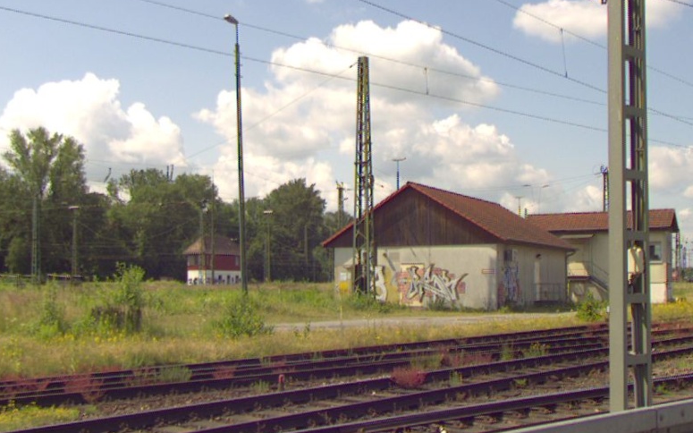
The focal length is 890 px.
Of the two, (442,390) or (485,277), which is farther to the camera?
(485,277)

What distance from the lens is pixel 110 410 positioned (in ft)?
39.1

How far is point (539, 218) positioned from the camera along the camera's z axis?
6439 cm

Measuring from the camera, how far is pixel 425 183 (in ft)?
159

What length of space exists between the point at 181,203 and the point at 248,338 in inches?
1209

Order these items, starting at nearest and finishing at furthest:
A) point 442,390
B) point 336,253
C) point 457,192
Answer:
1. point 442,390
2. point 336,253
3. point 457,192

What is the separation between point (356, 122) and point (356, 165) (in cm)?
213

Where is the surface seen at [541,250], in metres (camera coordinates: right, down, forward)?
(11.19, 1.91, 52.11)

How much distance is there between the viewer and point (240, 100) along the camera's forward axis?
3943 centimetres

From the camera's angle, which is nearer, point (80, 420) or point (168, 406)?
point (80, 420)

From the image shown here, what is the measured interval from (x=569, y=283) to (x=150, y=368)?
148ft

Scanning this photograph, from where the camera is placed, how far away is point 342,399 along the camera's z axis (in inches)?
520

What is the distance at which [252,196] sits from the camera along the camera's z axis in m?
47.5

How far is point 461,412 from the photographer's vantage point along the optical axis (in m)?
11.0

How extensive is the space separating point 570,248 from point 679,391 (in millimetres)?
44658

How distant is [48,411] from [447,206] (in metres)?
36.3

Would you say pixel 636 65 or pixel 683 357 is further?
pixel 683 357

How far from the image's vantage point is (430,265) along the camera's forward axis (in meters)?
46.4

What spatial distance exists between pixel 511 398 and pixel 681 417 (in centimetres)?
212

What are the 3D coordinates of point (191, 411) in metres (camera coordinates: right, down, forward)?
(-1.99, 2.40, 11.14)

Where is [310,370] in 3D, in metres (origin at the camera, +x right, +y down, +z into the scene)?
(-0.65, 2.70, 16.03)

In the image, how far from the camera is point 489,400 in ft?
42.8

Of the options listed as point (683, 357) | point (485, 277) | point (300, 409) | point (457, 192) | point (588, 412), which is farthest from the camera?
point (457, 192)
